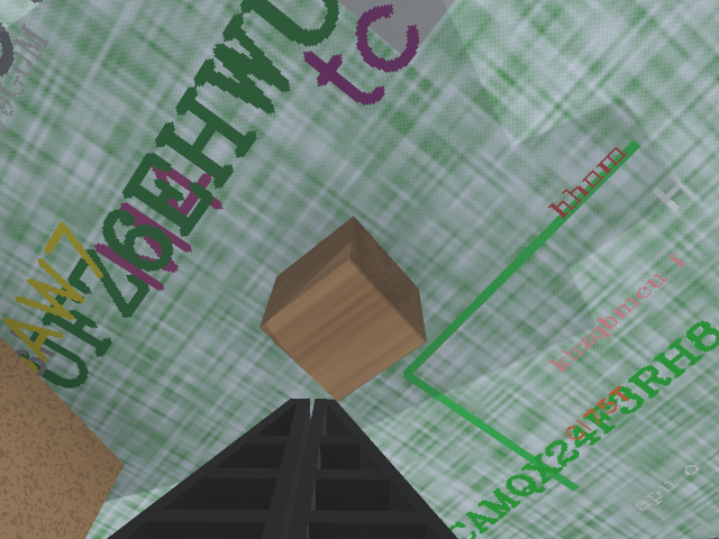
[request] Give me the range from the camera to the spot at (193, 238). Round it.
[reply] 0.18 m
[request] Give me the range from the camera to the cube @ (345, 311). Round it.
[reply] 0.15 m
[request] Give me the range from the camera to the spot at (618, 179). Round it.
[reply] 0.17 m
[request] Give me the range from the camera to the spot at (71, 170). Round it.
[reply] 0.17 m
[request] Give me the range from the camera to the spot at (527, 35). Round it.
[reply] 0.15 m
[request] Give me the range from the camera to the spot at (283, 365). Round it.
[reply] 0.20 m
